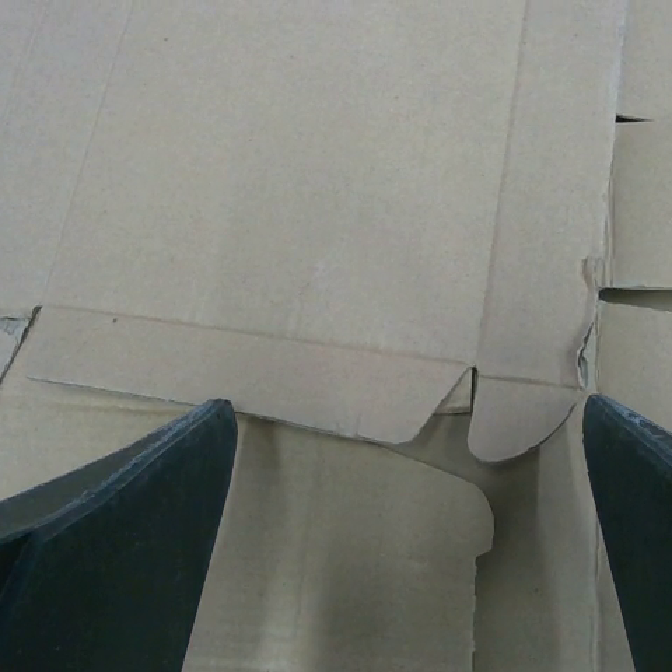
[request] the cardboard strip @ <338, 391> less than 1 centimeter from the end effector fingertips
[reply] No
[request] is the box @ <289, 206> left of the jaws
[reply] Yes
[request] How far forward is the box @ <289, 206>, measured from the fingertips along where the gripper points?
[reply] Around 61 millimeters
